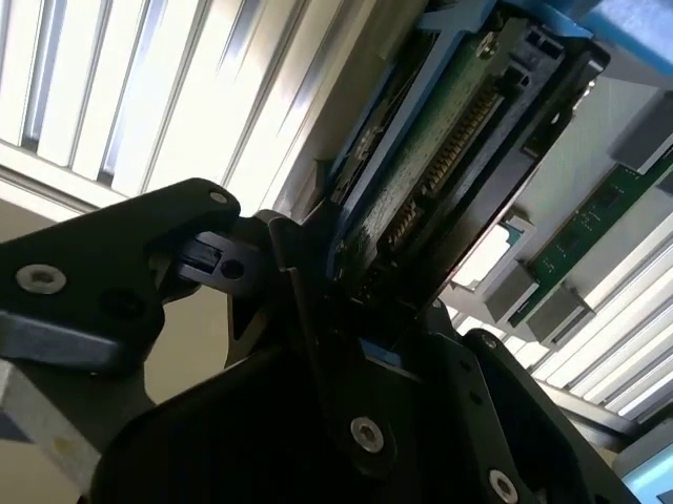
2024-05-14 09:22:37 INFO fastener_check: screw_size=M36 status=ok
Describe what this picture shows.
A black robotic gripper is at a blue-framed part with a row of metal contacts, above a workspace with ribbed metallic surfaces and a green circuit board held by grey blocks.
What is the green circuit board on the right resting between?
Grey blocks
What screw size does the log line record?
The log line records a screw size of M36.
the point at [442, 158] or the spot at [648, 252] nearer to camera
point at [442, 158]
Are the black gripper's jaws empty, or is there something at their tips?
There is something at their tips.
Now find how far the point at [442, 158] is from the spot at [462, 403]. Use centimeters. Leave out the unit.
5.0
